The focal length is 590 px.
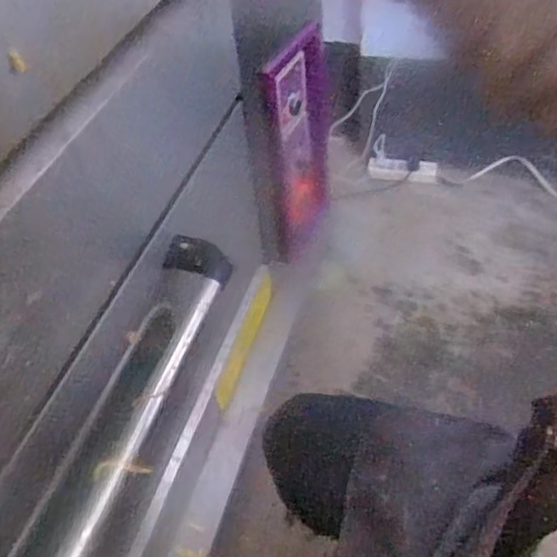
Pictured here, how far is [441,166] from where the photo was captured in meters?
1.58

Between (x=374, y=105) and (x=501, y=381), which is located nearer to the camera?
(x=501, y=381)

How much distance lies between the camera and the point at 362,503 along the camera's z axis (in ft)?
2.33

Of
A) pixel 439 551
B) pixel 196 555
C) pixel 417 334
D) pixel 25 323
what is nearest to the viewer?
pixel 25 323

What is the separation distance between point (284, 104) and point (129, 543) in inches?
26.42

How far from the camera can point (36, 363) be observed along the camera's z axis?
1.526ft

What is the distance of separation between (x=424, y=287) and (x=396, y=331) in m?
0.16

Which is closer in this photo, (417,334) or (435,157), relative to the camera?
(417,334)

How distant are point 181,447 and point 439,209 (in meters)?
0.98

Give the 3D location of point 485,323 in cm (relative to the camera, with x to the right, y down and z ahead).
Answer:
(45.0, 9.9, 127.3)

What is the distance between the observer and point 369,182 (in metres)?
1.56

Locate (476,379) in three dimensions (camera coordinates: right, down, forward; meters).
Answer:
(0.396, 0.203, 1.169)

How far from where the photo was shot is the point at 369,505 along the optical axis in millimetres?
702

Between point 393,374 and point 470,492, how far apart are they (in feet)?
1.79

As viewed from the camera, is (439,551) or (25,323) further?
(439,551)

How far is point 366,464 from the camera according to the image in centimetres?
73.9

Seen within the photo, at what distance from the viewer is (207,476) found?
88.3 centimetres

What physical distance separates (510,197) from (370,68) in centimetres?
48.8

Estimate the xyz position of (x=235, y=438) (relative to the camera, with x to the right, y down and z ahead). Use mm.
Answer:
(-68, 255, 930)

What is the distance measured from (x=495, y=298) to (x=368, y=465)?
725 millimetres

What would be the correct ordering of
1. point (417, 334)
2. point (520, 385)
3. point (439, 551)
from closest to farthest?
point (439, 551) → point (520, 385) → point (417, 334)

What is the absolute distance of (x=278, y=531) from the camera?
1008mm

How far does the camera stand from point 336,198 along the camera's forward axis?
1.52 m
